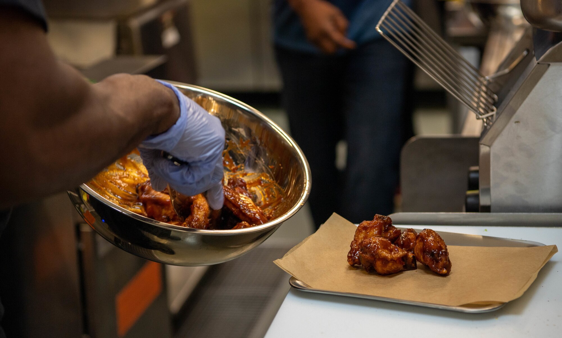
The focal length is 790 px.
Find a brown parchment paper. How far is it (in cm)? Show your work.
Position in the image: (417, 283)
Opposite edges: (276, 261), (534, 279)
Apparent size = √((534 - 276)² + (279 - 261)²) = 259 px
Real size ≈ 35.2 cm
Depth = focal length × real size / apparent size = 790 × 35.2 / 259 = 107.4 cm
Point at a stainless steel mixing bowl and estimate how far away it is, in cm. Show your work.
Position in the image: (198, 240)
Opposite edges: (115, 245), (296, 144)
Apparent size = √((296 - 115)² + (245 - 144)²) = 207 px
Real size ≈ 27.2 cm
Depth = focal length × real size / apparent size = 790 × 27.2 / 207 = 103.8 cm
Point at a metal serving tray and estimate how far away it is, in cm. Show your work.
Position in the image: (450, 241)
Opposite edges: (293, 286), (543, 244)
Apparent size = √((543 - 293)² + (286 - 244)²) = 254 px
Real size ≈ 36.9 cm
Depth = focal length × real size / apparent size = 790 × 36.9 / 254 = 114.8 cm
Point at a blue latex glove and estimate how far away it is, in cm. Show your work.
Position in the image: (190, 149)
Opposite edges: (175, 87), (209, 205)
Apparent size = √((209 - 175)² + (205 - 87)²) = 123 px
Real size ≈ 16.2 cm
Depth = focal length × real size / apparent size = 790 × 16.2 / 123 = 104.0 cm
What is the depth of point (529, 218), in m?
1.21
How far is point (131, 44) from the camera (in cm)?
235.9
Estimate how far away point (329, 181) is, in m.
2.12
